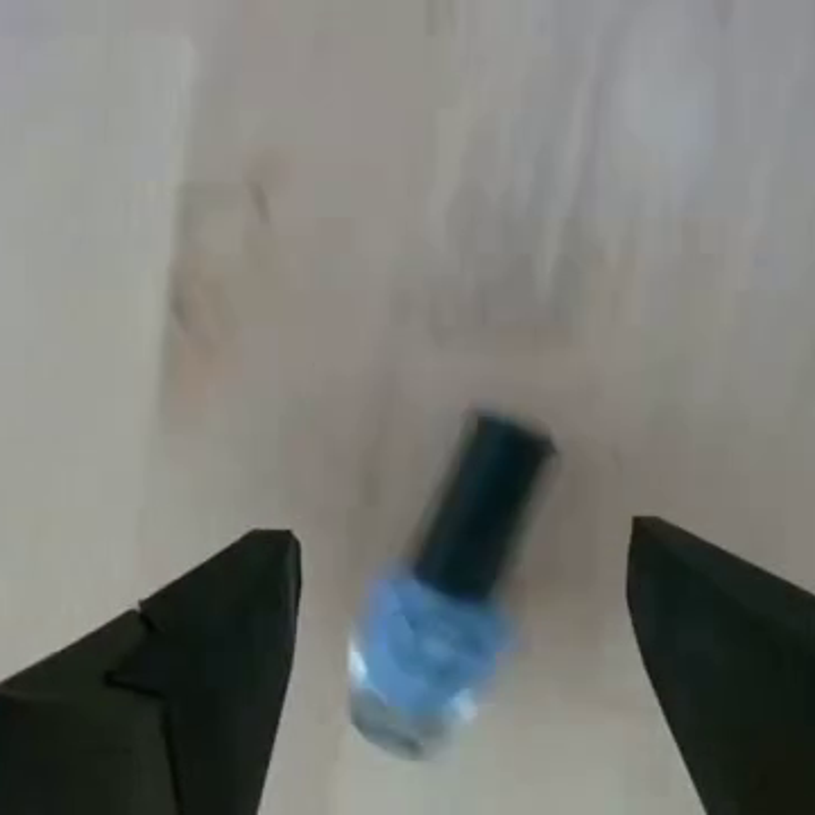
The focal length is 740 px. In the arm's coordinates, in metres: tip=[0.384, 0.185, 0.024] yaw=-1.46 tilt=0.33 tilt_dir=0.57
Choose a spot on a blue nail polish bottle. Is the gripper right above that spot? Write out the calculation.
Blue nail polish bottle: pixel (429, 641)
Spot straight below the gripper: (469, 515)
Offset right in the picture: about -0.008 m
Offset up in the picture: about -0.023 m
Picture right, in the arm's axes = (cos(yaw), sin(yaw)) = (cos(-1.46), sin(-1.46)) = (0.111, -0.994)
Picture up, in the arm's axes = (-sin(yaw), cos(yaw)) = (0.994, 0.111)
Move = offset right * picture right + offset up * picture up = -0.008 * (0.111, -0.994) + (-0.023) * (0.994, 0.111) = (-0.024, 0.005) m
New position = tip + move = (0.384, 0.185) + (-0.024, 0.005) = (0.360, 0.190) m
Distance to move = sqrt((-0.024)^2 + 0.005^2) = 0.025 m
Lined up (within 0.02 m)? 0.025 >= 0.02, so no
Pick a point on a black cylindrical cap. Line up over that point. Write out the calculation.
Black cylindrical cap: pixel (505, 451)
Spot straight below the gripper: (469, 515)
Offset right in the picture: about 0.006 m
Offset up in the picture: about 0.011 m
Picture right, in the arm's axes = (cos(yaw), sin(yaw)) = (cos(-1.46), sin(-1.46)) = (0.111, -0.994)
Picture up, in the arm's axes = (-sin(yaw), cos(yaw)) = (0.994, 0.111)
Move = offset right * picture right + offset up * picture up = 0.006 * (0.111, -0.994) + 0.011 * (0.994, 0.111) = (0.012, -0.005) m
New position = tip + move = (0.384, 0.185) + (0.012, -0.005) = (0.396, 0.180) m
Distance to move = sqrt(0.012^2 + (-0.005)^2) = 0.013 m
Lined up to begin with (within 0.02 m)? 0.013 < 0.02, so yes
